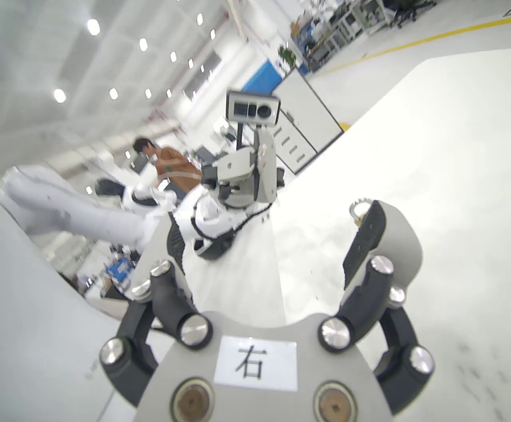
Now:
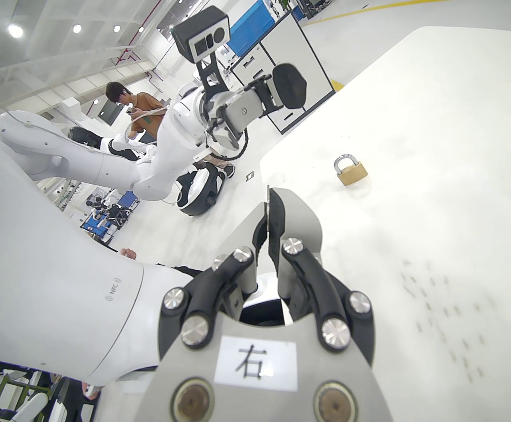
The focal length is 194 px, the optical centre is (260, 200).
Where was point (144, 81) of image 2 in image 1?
[170, 136]
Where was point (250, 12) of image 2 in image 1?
[260, 73]
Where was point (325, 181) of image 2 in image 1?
[340, 225]
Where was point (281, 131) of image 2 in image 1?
[294, 172]
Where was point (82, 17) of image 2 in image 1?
[118, 84]
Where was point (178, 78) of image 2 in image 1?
[200, 132]
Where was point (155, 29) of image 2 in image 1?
[181, 93]
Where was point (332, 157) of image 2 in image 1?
[347, 202]
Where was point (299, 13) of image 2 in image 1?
[304, 69]
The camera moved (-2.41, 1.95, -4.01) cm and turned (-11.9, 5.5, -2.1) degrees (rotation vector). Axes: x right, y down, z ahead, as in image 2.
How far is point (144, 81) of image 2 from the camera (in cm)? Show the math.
Match in image 1: (170, 136)
Lens distortion: too large to triangulate
Depth by eye ≈ 538.1 cm
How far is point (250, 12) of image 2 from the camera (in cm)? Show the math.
Match in image 1: (260, 73)
Lens distortion: too large to triangulate
Depth by eye ≈ 158.8 cm
